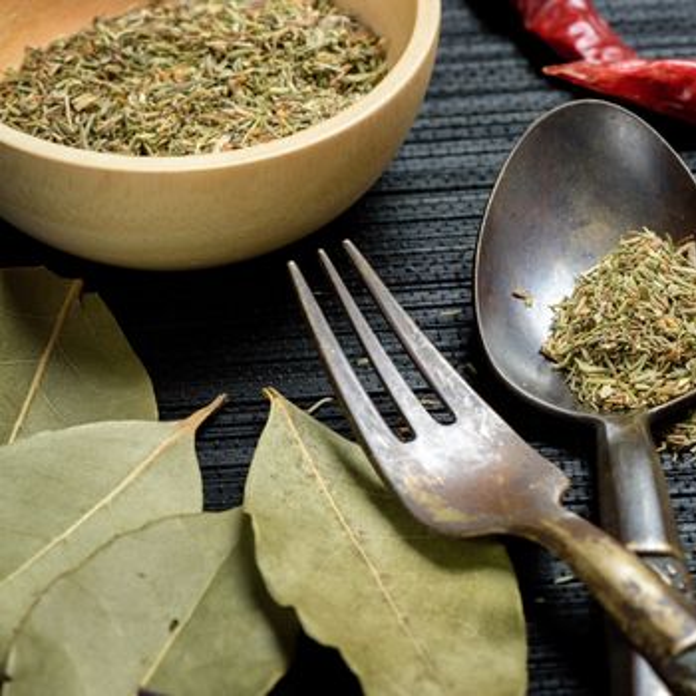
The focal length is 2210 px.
Find the distance between the fork tine near (341, 368) and the spoon handle near (639, 498).
2 in

